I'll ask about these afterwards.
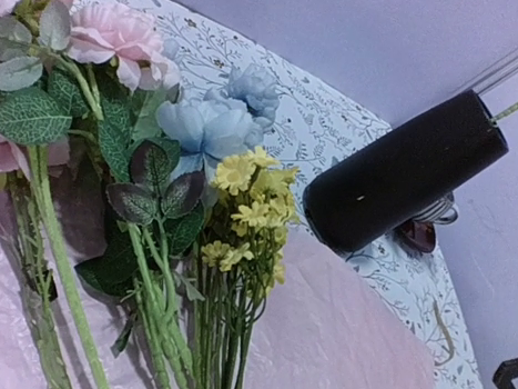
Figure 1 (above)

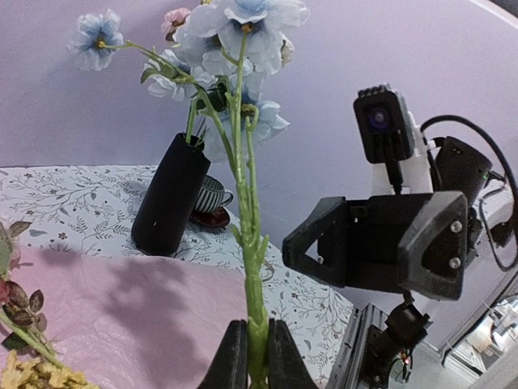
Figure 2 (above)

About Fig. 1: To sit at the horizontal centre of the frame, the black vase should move left.
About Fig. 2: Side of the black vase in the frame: left.
